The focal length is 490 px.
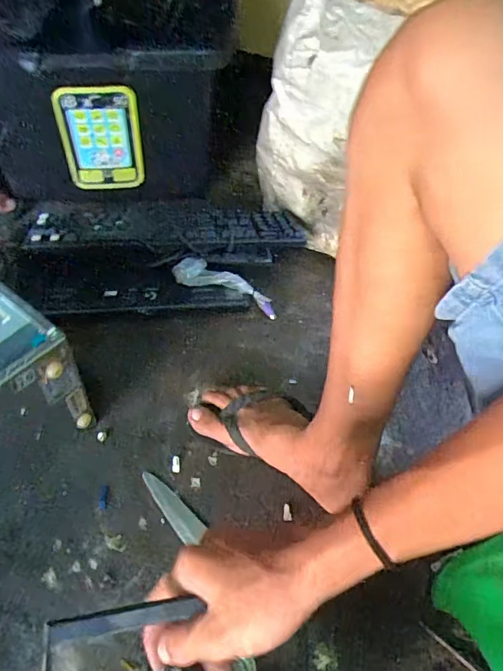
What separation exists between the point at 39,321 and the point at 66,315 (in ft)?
0.676

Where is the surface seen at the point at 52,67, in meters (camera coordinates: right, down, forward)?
(-0.291, -0.391, 0.710)

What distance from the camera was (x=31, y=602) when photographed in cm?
51.5

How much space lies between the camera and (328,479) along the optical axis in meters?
0.543

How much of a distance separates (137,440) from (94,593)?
0.591ft

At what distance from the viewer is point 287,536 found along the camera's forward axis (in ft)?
1.873

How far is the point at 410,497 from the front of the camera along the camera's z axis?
27.5 cm

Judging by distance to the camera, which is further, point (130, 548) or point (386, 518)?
point (130, 548)

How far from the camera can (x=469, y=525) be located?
27.5 centimetres

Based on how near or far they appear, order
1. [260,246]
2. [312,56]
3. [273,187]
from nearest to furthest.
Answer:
[312,56] → [260,246] → [273,187]

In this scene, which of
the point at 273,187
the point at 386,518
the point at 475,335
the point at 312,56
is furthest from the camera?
the point at 273,187

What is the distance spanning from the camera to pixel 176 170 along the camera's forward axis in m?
0.916

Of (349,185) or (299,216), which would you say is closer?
(349,185)

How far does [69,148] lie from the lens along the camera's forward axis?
0.792 metres

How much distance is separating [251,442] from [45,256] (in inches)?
16.30

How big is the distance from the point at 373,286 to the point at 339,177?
398 millimetres

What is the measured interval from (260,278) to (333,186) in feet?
0.603

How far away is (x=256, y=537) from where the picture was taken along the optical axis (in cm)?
57.4

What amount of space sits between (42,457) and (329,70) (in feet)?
2.079

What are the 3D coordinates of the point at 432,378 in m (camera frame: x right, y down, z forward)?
(0.268, 0.064, 0.719)

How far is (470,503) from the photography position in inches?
10.65

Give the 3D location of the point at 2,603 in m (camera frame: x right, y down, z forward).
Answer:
(-0.263, 0.283, 0.513)

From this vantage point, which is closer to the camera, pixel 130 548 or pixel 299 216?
pixel 130 548
